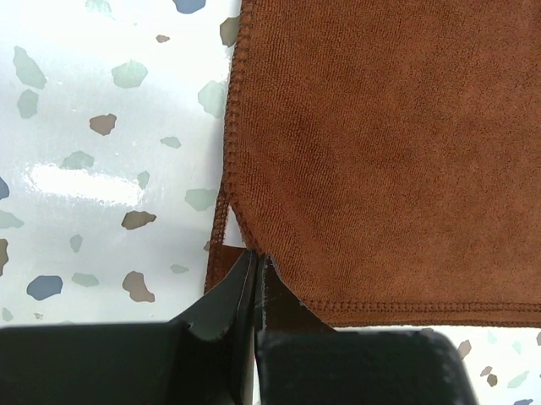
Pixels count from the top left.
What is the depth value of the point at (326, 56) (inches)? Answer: 5.9
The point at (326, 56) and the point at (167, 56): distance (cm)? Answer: 7.0
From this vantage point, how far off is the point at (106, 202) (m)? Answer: 0.148
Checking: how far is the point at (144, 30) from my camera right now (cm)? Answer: 13.2
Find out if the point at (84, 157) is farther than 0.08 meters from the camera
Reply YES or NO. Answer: YES.
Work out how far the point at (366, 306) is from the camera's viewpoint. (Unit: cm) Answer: 19.2
